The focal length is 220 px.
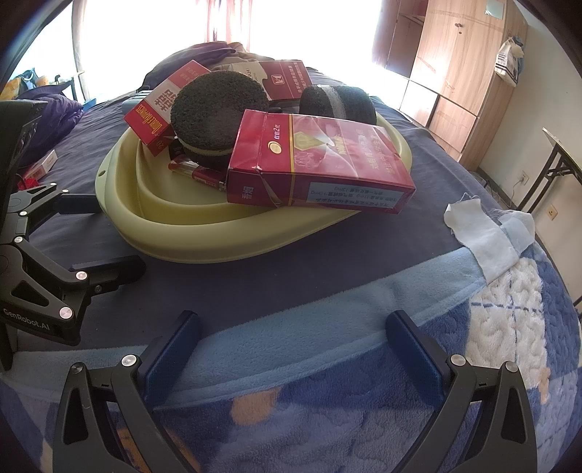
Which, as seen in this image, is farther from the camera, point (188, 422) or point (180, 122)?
point (180, 122)

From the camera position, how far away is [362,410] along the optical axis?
8.7cm

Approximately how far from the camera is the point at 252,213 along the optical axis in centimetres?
11.9

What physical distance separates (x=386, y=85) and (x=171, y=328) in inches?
80.92

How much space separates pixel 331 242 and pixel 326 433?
0.352 ft

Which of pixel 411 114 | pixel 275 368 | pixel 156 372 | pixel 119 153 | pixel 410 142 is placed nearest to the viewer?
pixel 156 372

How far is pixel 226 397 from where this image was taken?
0.09m

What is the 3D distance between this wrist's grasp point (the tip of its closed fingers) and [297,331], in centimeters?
2.3

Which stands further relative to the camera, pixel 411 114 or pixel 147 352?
pixel 411 114

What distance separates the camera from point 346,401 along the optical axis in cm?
8.9

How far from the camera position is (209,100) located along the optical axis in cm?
11.5

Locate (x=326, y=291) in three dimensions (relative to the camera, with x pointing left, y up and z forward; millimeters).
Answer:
(-18, -18, 121)

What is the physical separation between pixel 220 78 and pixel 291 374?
18.1 cm

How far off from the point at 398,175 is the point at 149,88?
53.8 centimetres

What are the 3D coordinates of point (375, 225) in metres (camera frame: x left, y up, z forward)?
(-0.057, 0.023, 0.149)

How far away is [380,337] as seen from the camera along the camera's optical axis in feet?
0.35

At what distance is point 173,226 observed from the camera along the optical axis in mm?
97

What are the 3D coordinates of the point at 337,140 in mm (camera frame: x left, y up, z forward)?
(-24, 63, 108)

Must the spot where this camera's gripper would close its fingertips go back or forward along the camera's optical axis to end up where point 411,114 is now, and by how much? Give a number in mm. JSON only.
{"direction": "forward", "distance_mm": 1155}

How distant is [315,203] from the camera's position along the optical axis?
0.363 feet

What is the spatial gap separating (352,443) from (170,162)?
0.23 metres

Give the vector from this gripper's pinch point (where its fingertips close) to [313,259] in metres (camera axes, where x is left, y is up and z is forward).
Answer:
(-0.011, 0.036, 0.003)

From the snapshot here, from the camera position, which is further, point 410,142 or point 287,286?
point 410,142

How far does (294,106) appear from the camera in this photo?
0.24 m

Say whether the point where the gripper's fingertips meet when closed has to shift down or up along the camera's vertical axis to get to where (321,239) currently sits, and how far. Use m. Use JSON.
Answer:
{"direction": "up", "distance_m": 0.048}

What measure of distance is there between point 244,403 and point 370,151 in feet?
0.46

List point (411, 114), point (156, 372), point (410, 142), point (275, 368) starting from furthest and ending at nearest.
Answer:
point (411, 114) > point (410, 142) > point (275, 368) > point (156, 372)
